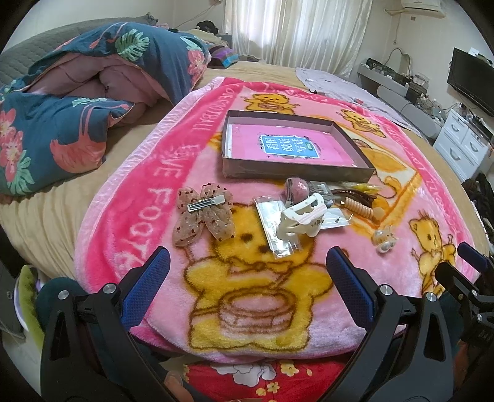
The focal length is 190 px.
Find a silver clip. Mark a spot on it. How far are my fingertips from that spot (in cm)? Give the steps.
Where the fingertips would meet: pixel (246, 246), depth ~ 13.1 cm
Silver clip: pixel (216, 200), depth ~ 23.5 cm
Forward = object depth - fingertip depth = 23.5 - 13.1 = 10.4 cm
Right of the fingertips ~ -3.7 cm
Down from the fingertips ~ -3.1 cm
Distance = sqrt(forward**2 + right**2 + down**2) = sqrt(10.4**2 + (-3.7)**2 + (-3.1)**2) = 11.5 cm
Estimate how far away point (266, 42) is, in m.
2.016
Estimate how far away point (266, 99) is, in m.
0.635
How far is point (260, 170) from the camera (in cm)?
31.1
